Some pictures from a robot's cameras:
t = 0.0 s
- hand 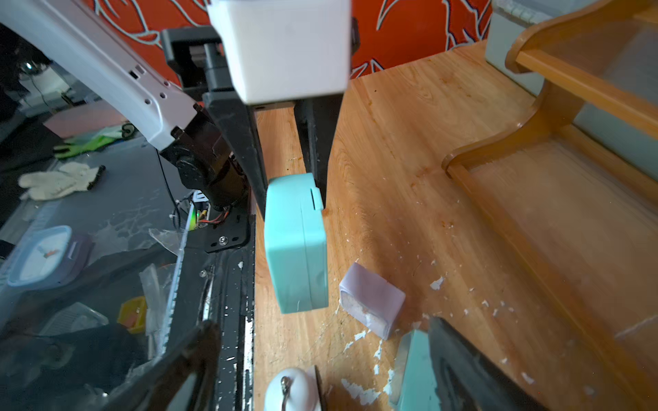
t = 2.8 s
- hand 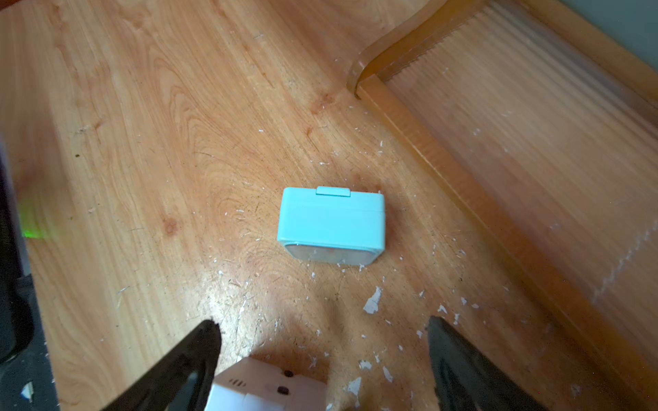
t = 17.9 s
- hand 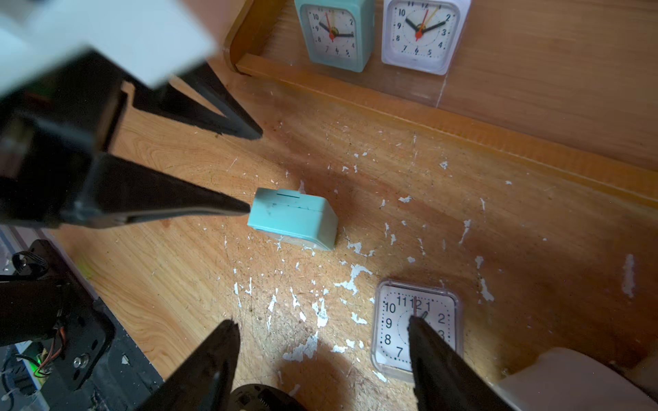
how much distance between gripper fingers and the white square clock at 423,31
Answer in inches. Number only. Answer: 8.4
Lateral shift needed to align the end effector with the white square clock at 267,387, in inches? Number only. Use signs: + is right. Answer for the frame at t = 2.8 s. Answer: -1.2
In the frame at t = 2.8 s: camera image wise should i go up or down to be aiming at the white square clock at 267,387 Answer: down
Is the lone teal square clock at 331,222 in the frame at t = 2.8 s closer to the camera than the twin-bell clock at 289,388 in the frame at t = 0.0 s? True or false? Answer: true
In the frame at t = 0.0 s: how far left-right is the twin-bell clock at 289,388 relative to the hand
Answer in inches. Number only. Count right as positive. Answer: -0.9
